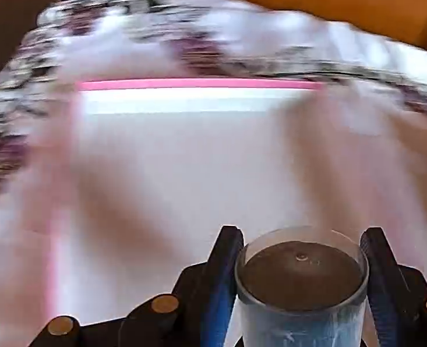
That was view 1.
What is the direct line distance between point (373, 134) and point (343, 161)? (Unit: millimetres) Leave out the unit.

51

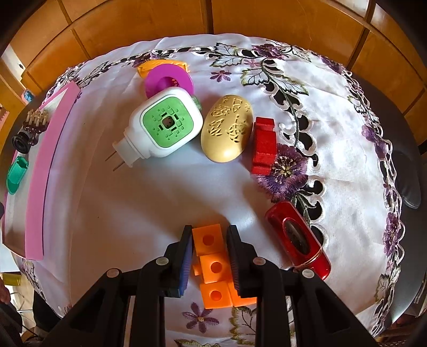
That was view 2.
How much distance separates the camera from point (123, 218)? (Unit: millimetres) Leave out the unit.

132

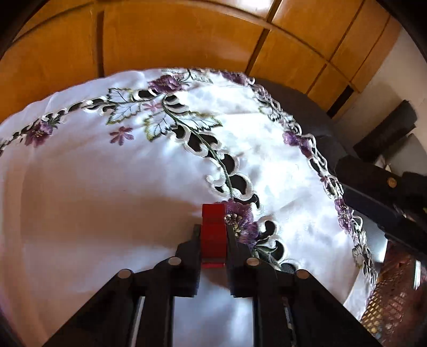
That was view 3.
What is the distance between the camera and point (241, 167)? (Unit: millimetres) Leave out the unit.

173

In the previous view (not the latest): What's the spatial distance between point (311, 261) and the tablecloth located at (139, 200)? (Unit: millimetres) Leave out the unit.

148

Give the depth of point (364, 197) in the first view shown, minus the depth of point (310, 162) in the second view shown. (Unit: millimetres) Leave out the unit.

113

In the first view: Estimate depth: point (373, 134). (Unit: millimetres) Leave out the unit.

292

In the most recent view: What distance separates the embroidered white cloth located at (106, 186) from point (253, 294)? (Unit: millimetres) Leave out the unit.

137

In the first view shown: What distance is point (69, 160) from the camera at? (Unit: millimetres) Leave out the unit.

230

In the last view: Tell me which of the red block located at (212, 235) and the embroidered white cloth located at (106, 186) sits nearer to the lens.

red block

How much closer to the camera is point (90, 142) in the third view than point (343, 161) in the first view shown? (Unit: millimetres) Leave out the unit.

133

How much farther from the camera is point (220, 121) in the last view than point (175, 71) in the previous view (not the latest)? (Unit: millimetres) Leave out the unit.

73

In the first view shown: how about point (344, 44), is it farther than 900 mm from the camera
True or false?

False

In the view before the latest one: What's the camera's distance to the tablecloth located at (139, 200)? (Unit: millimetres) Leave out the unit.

137

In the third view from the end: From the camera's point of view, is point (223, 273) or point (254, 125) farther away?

point (254, 125)

